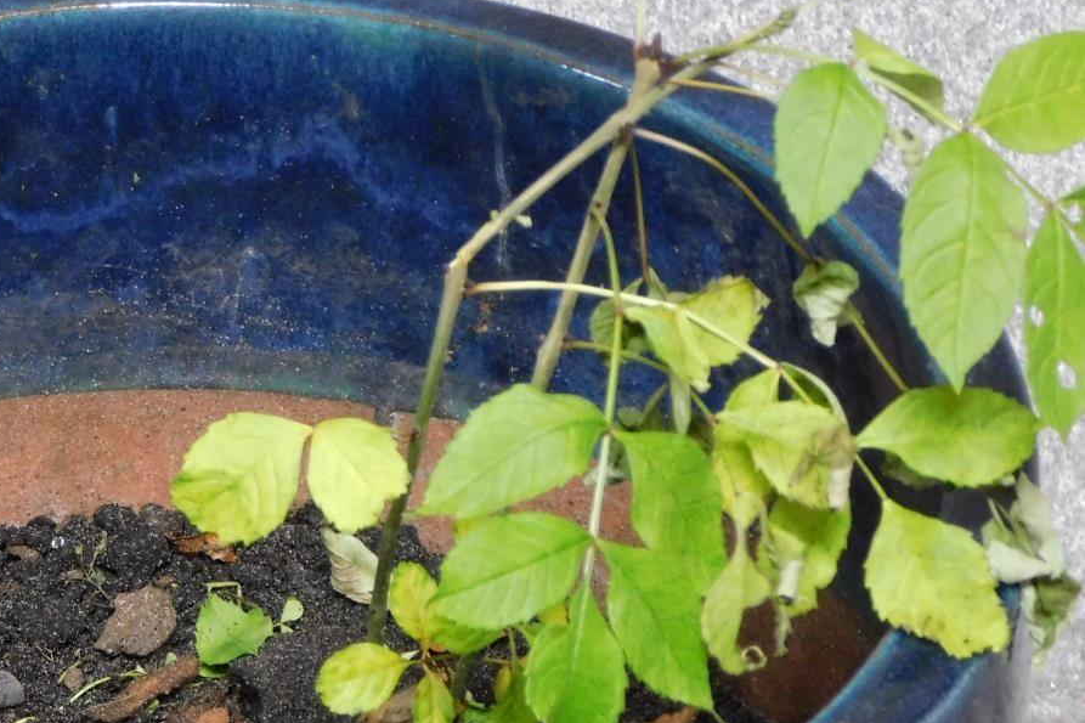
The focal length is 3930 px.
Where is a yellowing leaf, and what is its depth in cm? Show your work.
Pixel: (961, 253)
Endpoints: (956, 384), (967, 134)
Size in pixels = sqrt((967 - 956)^2 + (384 - 134)^2) = 250 px
Physical size: about 6.0 cm
Depth = focal length * physical size / size in pixels = 3930 * 6.0 / 250 = 94.3 cm
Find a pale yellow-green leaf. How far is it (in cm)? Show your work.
Pixel: (956, 433)
Endpoints: (863, 429), (1033, 439)
Size in pixels = sqrt((1033 - 863)^2 + (439 - 429)^2) = 170 px
Physical size: about 4.4 cm
Depth = focal length * physical size / size in pixels = 3930 * 4.4 / 170 = 101.7 cm
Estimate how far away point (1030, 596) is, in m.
1.049
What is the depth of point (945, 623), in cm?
100.5
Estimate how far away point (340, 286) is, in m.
1.321
